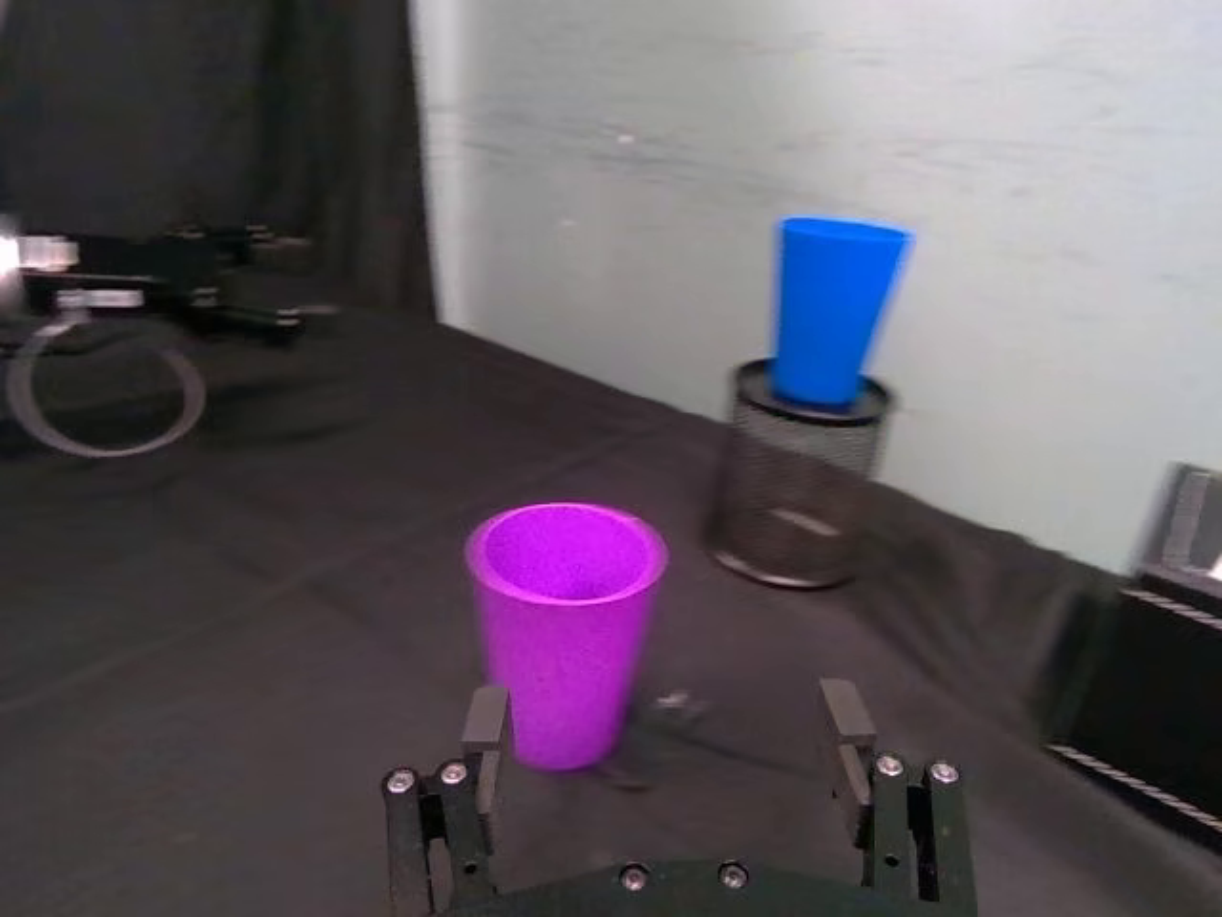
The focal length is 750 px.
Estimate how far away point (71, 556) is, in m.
0.363
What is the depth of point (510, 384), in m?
0.629
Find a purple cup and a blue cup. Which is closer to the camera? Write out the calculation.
Purple cup: pixel (566, 574), depth ≈ 29.3 cm
Blue cup: pixel (837, 262), depth ≈ 33.6 cm
Compare the depths: 29.3 < 33.6
Closer: purple cup
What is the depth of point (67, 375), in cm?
56.0
